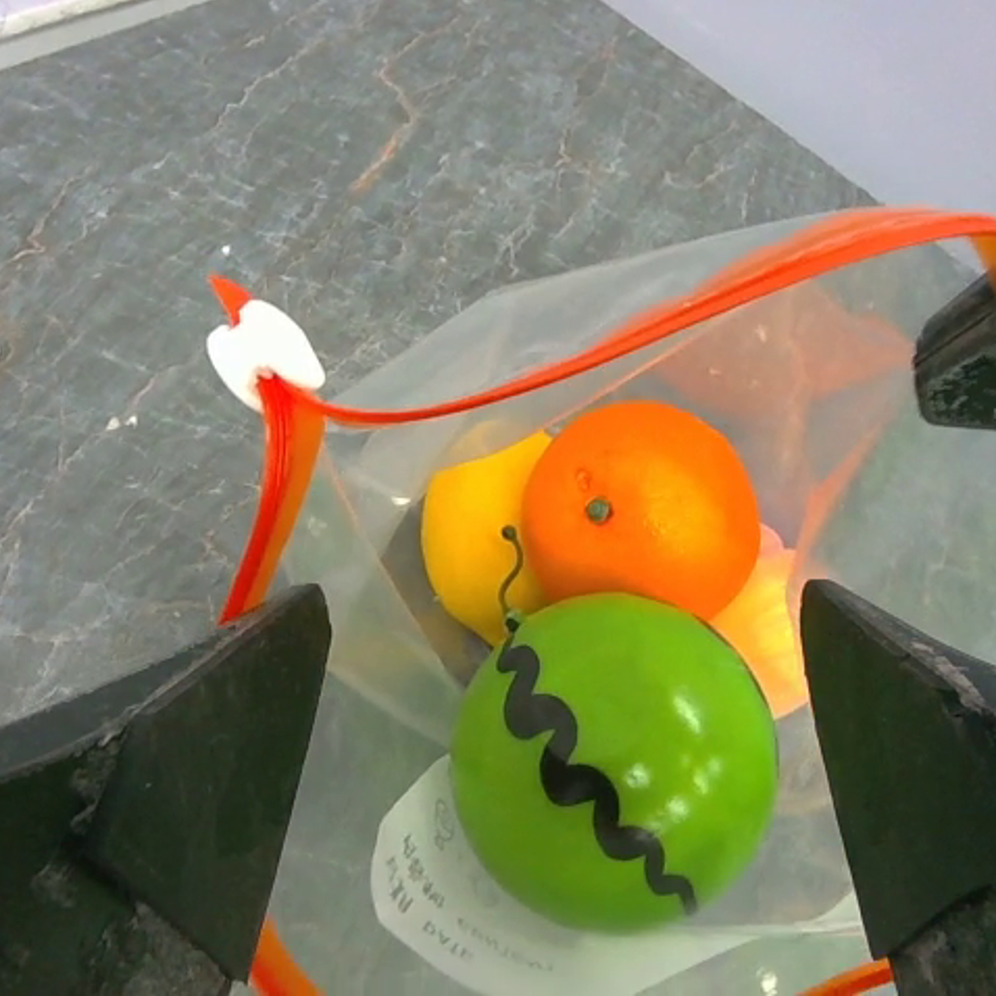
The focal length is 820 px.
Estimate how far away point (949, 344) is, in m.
0.117
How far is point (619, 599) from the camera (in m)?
0.209
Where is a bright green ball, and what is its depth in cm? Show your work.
Pixel: (613, 755)
Endpoints: (498, 881), (730, 648)
Span in pixels = sqrt((730 - 498)^2 + (881 - 648)^2) = 329 px
True span ≈ 7.6 cm
Depth = focal length * true span / span in pixels = 820 * 7.6 / 329 = 18.9 cm
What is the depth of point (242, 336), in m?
0.118
